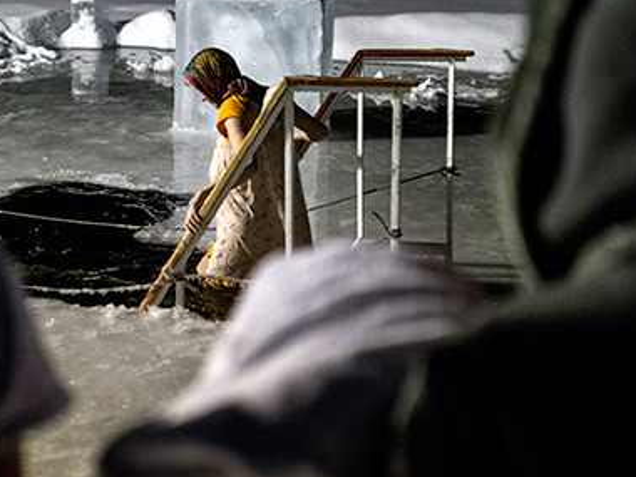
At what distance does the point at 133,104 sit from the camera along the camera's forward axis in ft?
38.6

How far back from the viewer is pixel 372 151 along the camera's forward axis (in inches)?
383

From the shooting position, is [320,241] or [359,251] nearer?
[359,251]

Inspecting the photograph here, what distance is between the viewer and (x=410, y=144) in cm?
987

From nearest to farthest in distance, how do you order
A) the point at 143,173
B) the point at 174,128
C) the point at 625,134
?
the point at 625,134
the point at 143,173
the point at 174,128

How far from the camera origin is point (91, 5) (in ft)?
52.4

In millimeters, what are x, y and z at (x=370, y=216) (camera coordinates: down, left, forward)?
(-131, -315, 7668)

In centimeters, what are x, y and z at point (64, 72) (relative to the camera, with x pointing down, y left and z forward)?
(-183, 280, 1375)

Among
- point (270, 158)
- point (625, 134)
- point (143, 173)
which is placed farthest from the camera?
point (143, 173)

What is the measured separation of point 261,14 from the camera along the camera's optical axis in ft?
34.3

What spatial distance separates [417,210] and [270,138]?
8.68 ft

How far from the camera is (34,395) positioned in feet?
4.08

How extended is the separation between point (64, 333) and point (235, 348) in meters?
3.81

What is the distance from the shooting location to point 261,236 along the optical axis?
5.31m

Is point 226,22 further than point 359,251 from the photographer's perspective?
Yes

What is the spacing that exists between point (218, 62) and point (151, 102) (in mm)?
6898

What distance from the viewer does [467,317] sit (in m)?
0.93

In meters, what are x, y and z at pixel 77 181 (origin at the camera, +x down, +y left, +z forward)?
(-0.39, 1.65, 8.58)

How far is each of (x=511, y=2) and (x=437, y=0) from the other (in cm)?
129

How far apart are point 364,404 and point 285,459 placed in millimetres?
73

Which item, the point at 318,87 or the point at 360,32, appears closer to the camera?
the point at 318,87

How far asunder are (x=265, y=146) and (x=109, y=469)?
4302 mm

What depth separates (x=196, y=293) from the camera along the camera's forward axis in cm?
635
